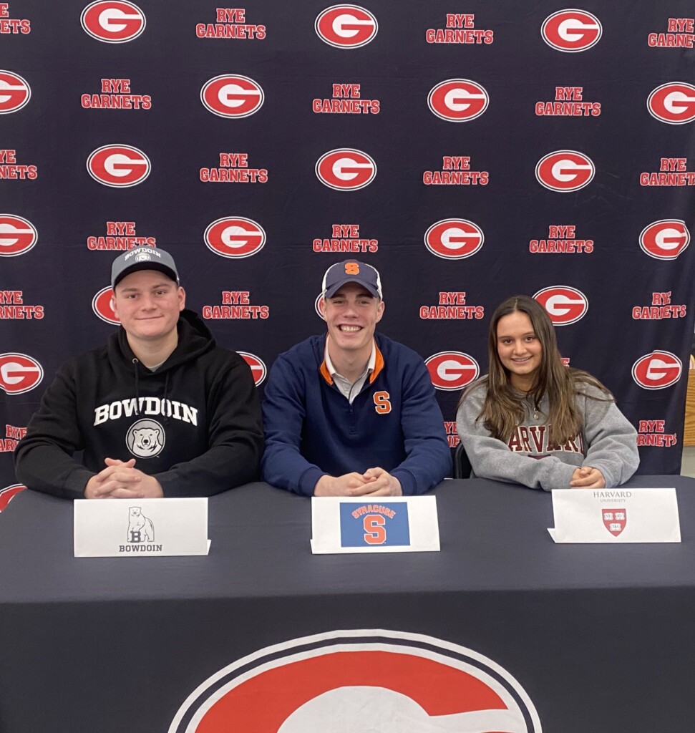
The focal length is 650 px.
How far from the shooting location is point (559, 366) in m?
1.74

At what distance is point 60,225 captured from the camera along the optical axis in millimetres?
2172

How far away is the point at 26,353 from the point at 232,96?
112 centimetres

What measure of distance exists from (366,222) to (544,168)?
2.12 feet

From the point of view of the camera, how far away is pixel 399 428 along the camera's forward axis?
182cm

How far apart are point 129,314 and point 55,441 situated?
0.36 m

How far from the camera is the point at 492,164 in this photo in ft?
7.36

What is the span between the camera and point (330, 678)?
102cm

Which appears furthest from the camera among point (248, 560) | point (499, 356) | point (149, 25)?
point (149, 25)

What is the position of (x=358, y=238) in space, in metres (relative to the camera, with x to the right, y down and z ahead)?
(0.04, -0.45, 2.25)

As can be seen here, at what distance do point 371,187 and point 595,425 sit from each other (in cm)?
110

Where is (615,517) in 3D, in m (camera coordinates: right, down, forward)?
(0.50, 0.28, 1.21)

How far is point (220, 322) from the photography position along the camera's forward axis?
2.29 meters

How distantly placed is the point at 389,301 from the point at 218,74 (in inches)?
37.4

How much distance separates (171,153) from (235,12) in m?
0.50

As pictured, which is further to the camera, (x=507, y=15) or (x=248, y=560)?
(x=507, y=15)

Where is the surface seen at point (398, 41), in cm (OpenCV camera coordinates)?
(17, -109, 216)

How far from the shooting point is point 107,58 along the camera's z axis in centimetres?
211

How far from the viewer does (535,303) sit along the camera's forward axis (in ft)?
5.88

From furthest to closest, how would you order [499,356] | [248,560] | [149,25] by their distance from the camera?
[149,25]
[499,356]
[248,560]

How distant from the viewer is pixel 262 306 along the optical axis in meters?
2.28

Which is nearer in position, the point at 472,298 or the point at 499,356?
the point at 499,356

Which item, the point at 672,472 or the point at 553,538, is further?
the point at 672,472
